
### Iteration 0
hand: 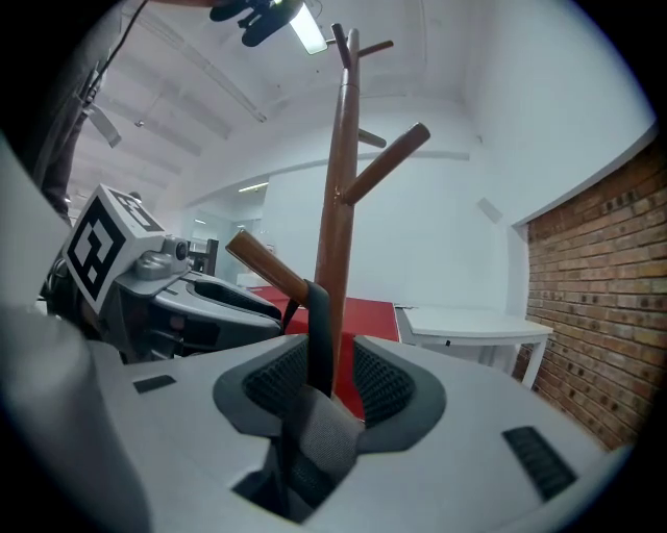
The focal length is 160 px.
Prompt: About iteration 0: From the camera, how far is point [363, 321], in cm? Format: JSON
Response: {"estimate_cm": 66.7}

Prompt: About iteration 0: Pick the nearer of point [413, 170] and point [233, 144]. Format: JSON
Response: {"estimate": "point [413, 170]"}


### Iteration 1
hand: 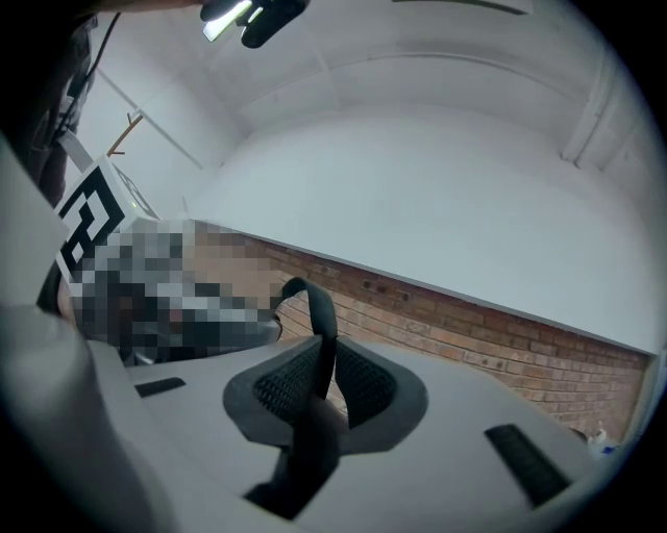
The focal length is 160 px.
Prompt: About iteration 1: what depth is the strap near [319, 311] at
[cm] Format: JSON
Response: {"estimate_cm": 11.4}

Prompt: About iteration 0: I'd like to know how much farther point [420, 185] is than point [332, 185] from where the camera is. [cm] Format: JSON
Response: {"estimate_cm": 102.4}

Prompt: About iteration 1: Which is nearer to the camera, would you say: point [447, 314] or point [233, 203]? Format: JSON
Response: {"estimate": "point [447, 314]"}

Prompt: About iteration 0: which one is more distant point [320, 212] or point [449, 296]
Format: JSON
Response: {"estimate": "point [320, 212]"}

